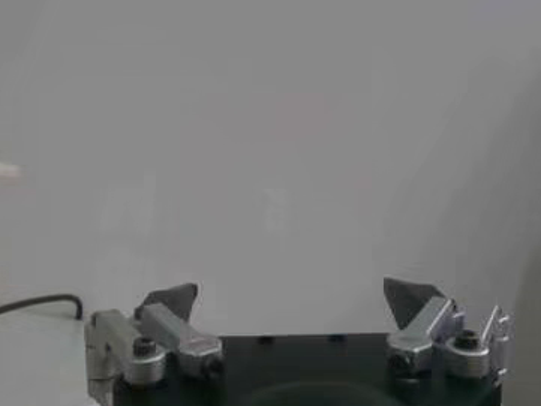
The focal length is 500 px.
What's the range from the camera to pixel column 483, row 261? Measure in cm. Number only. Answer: 68.0
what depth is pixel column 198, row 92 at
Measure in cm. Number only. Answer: 60.1
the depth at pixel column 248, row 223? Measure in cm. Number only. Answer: 62.1
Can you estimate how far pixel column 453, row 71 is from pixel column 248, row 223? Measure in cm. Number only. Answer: 34.4
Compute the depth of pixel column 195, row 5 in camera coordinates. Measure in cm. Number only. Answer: 59.2
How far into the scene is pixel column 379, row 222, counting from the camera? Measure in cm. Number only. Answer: 65.0
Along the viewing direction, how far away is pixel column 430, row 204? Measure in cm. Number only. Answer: 66.2
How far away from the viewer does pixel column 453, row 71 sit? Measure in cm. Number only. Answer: 65.5
